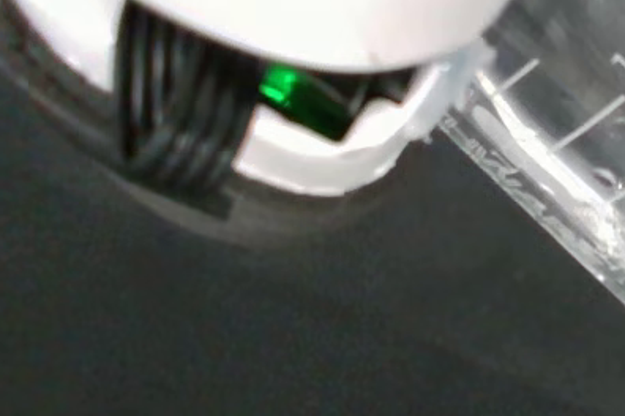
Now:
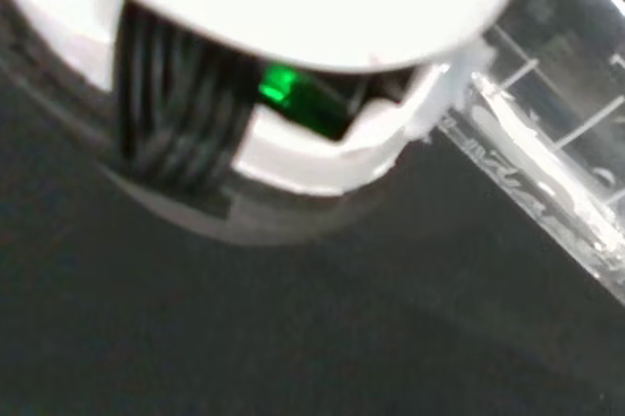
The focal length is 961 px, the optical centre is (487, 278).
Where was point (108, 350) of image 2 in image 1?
[119, 399]
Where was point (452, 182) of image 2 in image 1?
[466, 217]
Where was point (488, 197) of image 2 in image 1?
[504, 232]
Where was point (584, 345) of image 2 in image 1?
[611, 380]
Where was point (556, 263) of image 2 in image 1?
[577, 296]
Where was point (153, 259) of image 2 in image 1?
[165, 306]
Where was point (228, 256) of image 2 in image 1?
[239, 300]
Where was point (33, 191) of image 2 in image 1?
[46, 243]
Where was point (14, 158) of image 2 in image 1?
[28, 212]
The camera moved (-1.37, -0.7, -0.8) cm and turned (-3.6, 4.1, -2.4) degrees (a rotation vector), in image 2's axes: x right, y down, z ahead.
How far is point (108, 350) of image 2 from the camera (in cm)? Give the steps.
In image 1: (119, 399)
Lens distortion: small
With the camera's turn undone = (119, 399) rotated by (3.6, -4.1, 2.4) degrees = (36, 324)
Shift in x = 36 - 108 = -72 px
Pixels from centre = 36 - 487 = -451 px
Depth = (focal length * move right - pixels from centre * move ahead) / shift = (961 * (-1.37) - (-451) * (-0.8)) / (-72) = (-1316.57 - 360.8) / (-72) = -1677.37 / (-72) = 23.3 cm
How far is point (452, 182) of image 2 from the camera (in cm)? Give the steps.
In image 1: (466, 217)
Lens distortion: small
With the camera's turn undone = (466, 217) rotated by (3.6, -4.1, 2.4) degrees = (401, 153)
Shift in x = 401 - 452 = -51 px
Pixels from centre = 401 - 487 = -86 px
Depth = (focal length * move right - pixels from centre * move ahead) / shift = (961 * (-1.37) - (-86) * (-0.8)) / (-51) = (-1316.57 - 68.8) / (-51) = -1385.37 / (-51) = 27.2 cm
